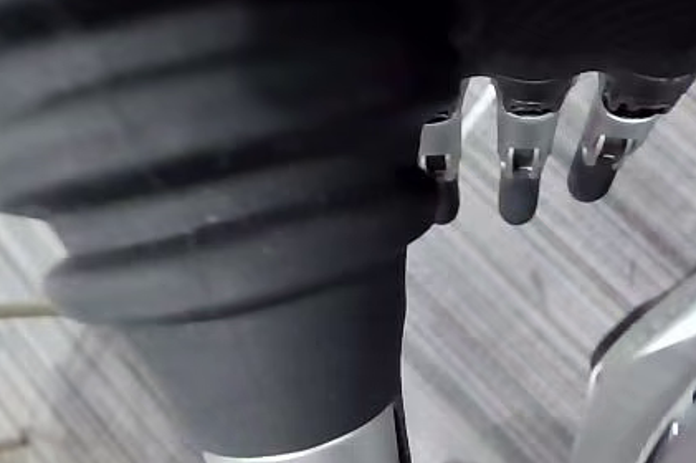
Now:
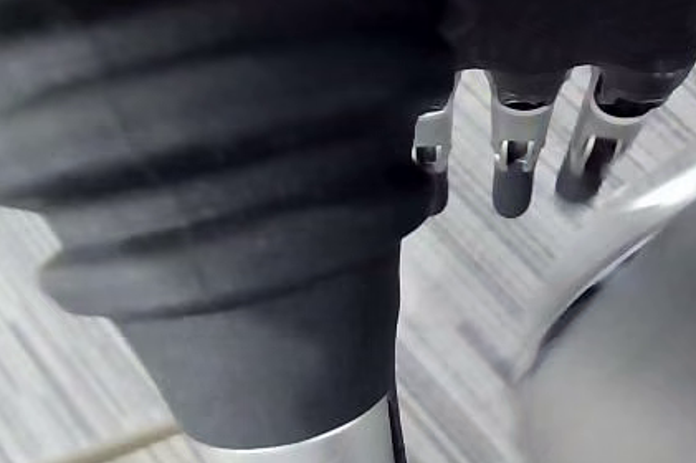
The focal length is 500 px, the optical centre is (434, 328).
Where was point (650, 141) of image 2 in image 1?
hidden
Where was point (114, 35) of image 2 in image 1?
on the gripper
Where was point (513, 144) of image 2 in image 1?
on the gripper
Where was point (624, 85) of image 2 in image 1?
on the gripper
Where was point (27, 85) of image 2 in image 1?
on the gripper
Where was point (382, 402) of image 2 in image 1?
on the gripper
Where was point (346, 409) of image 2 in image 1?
on the gripper
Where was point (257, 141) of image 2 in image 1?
on the gripper
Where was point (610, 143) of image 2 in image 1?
on the gripper
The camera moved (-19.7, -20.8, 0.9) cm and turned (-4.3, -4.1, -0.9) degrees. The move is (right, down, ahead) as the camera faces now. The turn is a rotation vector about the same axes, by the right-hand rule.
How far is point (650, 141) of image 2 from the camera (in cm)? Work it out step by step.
Same point in image 1: hidden, so can't triangulate
Estimated depth ≈ 57.3 cm
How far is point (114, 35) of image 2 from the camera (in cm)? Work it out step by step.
Same point in image 1: it moves with the camera, so can't triangulate
Estimated depth ≈ 3.8 cm
